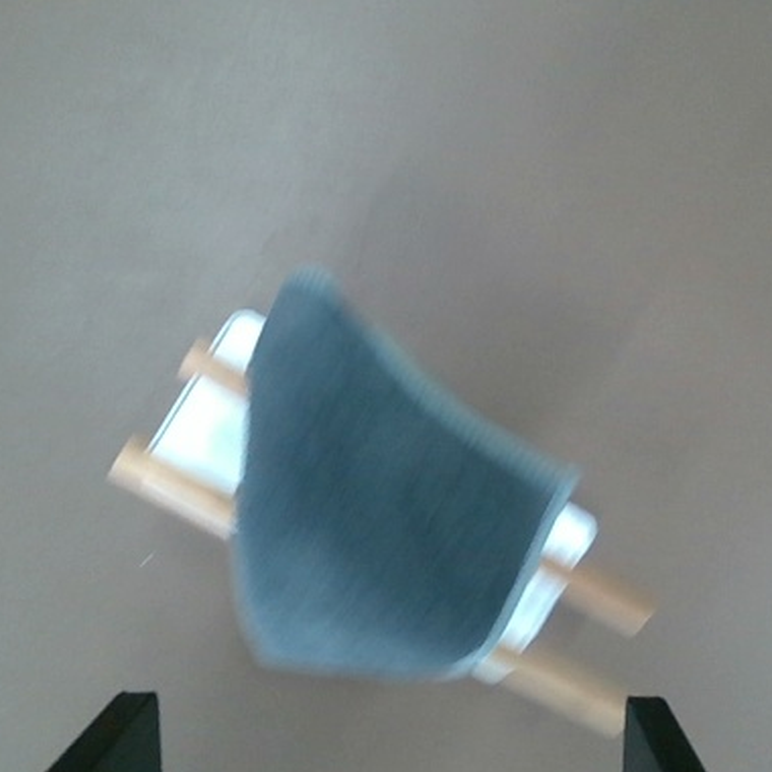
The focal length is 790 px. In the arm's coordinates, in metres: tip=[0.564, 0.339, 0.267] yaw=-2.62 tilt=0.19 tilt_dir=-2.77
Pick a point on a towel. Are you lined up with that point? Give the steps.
Towel: at (380, 527)
Going straight down, the gripper lands at: (353, 541)
Offset right in the picture ≈ 0.011 m
Offset up in the picture ≈ 0.004 m
Picture right, in the arm's axes = (cos(yaw), sin(yaw)) = (cos(-2.62), sin(-2.62)) = (-0.867, -0.498)
Picture up, in the arm's axes = (-sin(yaw), cos(yaw)) = (0.498, -0.867)
Move = offset right × picture right + offset up × picture up = 0.011 × (-0.867, -0.498) + 0.004 × (0.498, -0.867) = (-0.008, -0.009) m
Goal = tip + move = (0.564, 0.339) + (-0.008, -0.009) = (0.556, 0.330) m
Length of the move = √((-0.008)² + (-0.009)²) = 0.012 m
Lined up (within 0.02 m)? 0.012 < 0.02, so yes
